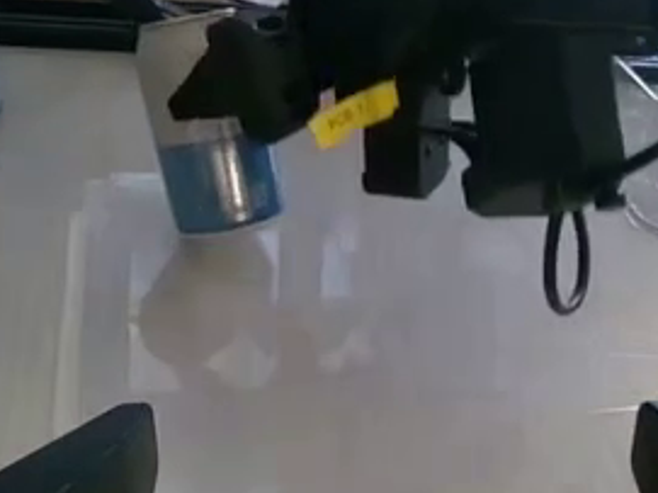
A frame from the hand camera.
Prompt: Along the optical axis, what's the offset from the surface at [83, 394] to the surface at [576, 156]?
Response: That's about -4.0 inches.

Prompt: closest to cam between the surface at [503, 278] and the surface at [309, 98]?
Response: The surface at [309, 98] is closer to the camera.

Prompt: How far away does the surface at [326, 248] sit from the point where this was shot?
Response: The depth is 19.7 inches.

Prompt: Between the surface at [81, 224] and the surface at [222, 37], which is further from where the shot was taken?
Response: I think the surface at [81, 224].

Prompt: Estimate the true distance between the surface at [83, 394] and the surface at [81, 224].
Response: About 5.4 inches, straight-line.

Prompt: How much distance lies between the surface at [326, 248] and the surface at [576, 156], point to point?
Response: It comes to 9.4 inches.

